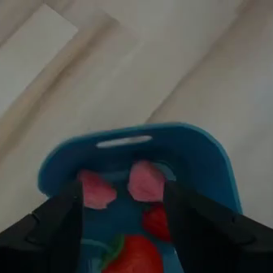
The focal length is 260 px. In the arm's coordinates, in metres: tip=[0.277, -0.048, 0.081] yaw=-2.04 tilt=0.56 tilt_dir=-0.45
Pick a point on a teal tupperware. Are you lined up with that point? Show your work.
Teal tupperware: at (208, 154)
Going straight down, the gripper lands at: (116, 199)
Error right in the picture ~ 0.051 m
Error up in the picture ~ 0.024 m
Picture right, in the arm's axes = (cos(yaw), sin(yaw)) = (cos(-2.04), sin(-2.04)) = (-0.452, -0.892)
Picture up, in the arm's axes = (-sin(yaw), cos(yaw)) = (0.892, -0.452)
Move = error right * picture right + error up * picture up = 0.051 * (-0.452, -0.892) + 0.024 * (0.892, -0.452) = (-0.002, -0.056) m
Target = tip + move = (0.277, -0.048) + (-0.002, -0.056) = (0.275, -0.104) m
Length of the move = sqrt((-0.002)**2 + (-0.056)**2) = 0.056 m
Lined up (within 0.02 m)? 0.056 >= 0.02, so no
